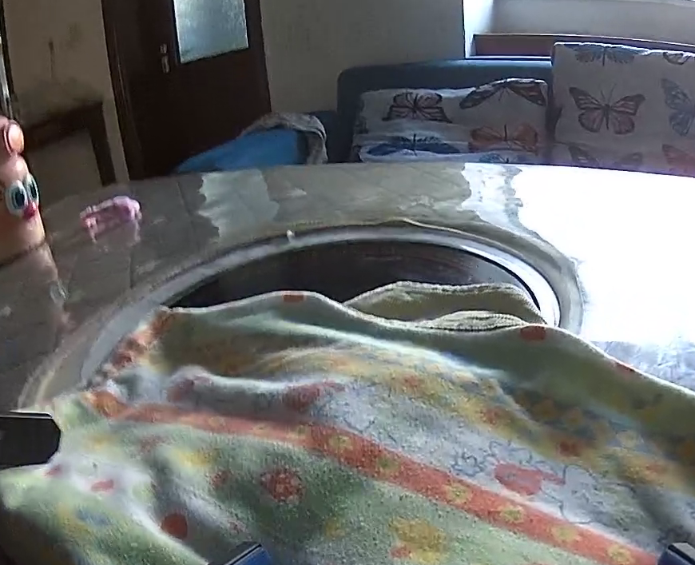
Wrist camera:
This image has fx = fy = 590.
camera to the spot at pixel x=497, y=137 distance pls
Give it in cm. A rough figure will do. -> ~174 centimetres
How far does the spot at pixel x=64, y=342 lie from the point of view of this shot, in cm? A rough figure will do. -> ~35 centimetres
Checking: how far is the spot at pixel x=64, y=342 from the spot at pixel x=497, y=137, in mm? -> ~1595 millimetres
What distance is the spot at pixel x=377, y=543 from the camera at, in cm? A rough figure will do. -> ~14 centimetres
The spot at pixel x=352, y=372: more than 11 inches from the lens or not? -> no
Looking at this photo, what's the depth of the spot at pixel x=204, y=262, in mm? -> ~439 millimetres
